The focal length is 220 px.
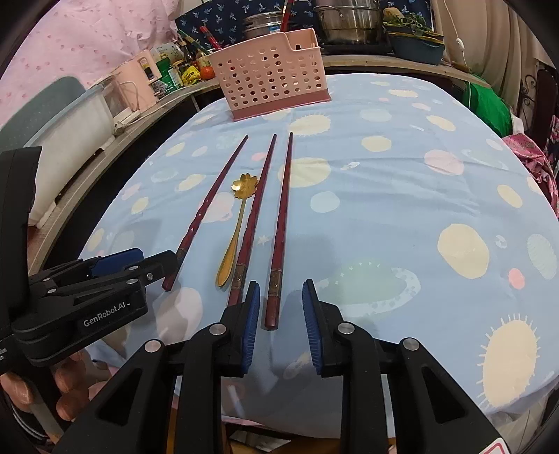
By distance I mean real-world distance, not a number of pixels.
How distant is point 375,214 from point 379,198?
0.02m

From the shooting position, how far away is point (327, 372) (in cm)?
6.4

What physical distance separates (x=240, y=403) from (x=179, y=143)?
437 mm

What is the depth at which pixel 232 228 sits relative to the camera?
18.4 centimetres

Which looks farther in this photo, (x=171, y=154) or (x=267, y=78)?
(x=171, y=154)

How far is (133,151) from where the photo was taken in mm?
531

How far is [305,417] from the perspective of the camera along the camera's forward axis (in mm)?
84

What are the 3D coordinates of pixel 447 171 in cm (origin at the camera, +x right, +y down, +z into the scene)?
(16.2, -6.2, 15.9)

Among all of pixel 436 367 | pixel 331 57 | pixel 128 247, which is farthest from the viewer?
pixel 331 57

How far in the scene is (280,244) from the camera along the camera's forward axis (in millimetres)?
158

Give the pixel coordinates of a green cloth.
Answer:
[488,104]

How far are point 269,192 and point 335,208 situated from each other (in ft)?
0.21

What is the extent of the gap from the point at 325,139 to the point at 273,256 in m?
0.16

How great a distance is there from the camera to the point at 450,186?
148 mm

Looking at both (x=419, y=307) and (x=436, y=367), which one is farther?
(x=419, y=307)

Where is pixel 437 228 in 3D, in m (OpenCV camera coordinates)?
(0.116, -0.004, 0.130)

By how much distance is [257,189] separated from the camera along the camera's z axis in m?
0.20

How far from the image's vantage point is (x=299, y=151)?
9.17 inches
